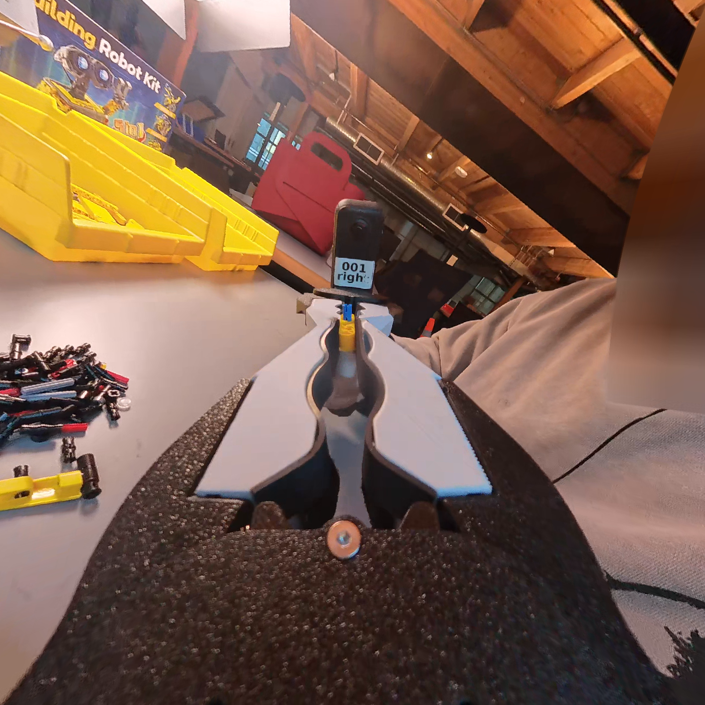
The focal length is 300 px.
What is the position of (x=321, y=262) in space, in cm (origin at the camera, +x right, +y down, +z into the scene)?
(-10.5, -30.2, 99.0)

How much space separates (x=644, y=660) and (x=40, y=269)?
1.398ft

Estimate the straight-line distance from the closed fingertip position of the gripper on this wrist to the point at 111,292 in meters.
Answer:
0.299

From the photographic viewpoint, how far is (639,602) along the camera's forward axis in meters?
0.155

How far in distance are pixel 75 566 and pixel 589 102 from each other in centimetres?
496.9

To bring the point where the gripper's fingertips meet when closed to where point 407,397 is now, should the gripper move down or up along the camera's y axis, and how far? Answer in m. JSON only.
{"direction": "down", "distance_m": 0.028}

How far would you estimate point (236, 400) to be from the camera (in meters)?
0.087

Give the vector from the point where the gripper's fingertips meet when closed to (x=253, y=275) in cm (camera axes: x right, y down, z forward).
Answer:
(-21.5, -15.3, 48.9)

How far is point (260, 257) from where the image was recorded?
2.024 feet

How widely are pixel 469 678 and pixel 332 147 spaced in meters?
1.179

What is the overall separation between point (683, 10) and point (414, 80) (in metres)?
2.144

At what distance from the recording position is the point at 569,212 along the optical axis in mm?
3701

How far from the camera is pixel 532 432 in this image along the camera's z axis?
0.834ft

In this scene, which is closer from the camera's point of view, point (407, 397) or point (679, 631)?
point (407, 397)

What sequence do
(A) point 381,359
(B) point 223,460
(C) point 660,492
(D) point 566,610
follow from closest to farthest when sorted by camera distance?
(D) point 566,610, (B) point 223,460, (A) point 381,359, (C) point 660,492

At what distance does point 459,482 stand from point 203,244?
507 millimetres

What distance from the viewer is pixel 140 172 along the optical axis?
17.50 inches

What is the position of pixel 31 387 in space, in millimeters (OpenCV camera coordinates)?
(-185, 20, 170)

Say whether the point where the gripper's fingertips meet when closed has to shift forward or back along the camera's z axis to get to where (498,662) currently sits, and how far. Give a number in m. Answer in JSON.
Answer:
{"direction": "back", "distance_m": 0.113}

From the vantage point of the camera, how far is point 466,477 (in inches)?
2.63

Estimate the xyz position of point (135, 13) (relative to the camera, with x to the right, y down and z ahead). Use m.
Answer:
(-0.358, -0.559, 0.487)

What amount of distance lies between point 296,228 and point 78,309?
0.891 metres

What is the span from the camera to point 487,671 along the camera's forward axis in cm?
3.9

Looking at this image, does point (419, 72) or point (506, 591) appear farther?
point (419, 72)

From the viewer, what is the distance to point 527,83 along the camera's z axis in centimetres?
317.8

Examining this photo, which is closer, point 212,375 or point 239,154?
point 212,375

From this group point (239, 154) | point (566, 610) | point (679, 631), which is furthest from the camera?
point (239, 154)
